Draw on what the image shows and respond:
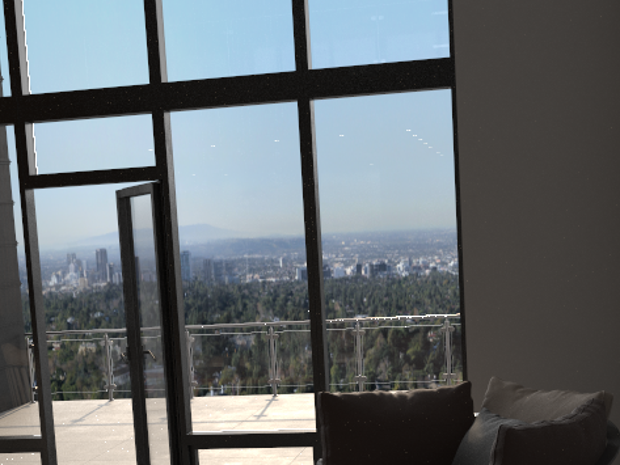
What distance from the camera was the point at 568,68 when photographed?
242 inches

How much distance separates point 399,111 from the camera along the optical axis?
6581mm

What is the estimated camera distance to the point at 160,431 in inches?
282

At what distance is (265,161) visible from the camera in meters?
6.73

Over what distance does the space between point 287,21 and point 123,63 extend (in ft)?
3.27

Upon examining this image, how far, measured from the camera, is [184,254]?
6.82 meters

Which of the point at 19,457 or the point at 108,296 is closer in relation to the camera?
the point at 19,457

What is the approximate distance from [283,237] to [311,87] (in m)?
0.86

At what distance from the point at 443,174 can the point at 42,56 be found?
2.48m

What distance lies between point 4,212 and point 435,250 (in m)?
2.62

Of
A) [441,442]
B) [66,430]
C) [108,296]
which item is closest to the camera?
[441,442]

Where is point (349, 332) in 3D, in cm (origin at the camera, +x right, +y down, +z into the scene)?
(23, 58, 665)

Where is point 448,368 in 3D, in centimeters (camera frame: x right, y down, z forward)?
(80, 78, 654)

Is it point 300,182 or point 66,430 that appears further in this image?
point 66,430

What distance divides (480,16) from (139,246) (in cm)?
256

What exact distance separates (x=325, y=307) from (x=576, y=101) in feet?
5.85

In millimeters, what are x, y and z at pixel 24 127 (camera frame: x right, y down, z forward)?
(-1688, -611, 6879)

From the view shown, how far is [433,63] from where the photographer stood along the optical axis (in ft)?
21.1

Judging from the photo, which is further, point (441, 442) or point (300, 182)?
point (300, 182)

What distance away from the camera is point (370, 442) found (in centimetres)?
514

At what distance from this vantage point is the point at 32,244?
272 inches

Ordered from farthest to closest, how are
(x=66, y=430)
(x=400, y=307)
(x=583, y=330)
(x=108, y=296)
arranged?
1. (x=108, y=296)
2. (x=66, y=430)
3. (x=400, y=307)
4. (x=583, y=330)

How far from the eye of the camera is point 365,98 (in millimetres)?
6615
